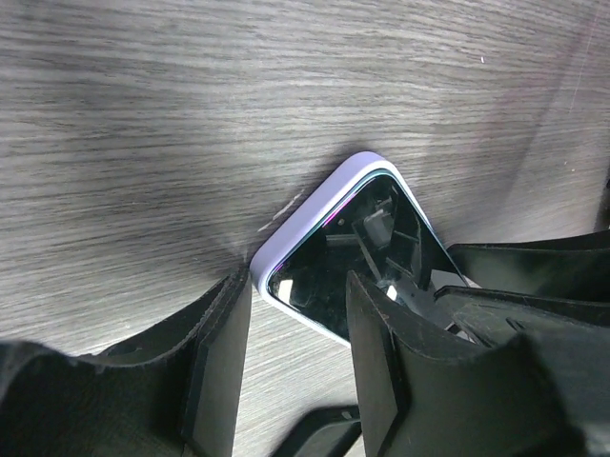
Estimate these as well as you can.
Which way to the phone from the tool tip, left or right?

To bring the tool in line with the phone, nudge it right.

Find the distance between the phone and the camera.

The camera sees the phone at a depth of 155mm.

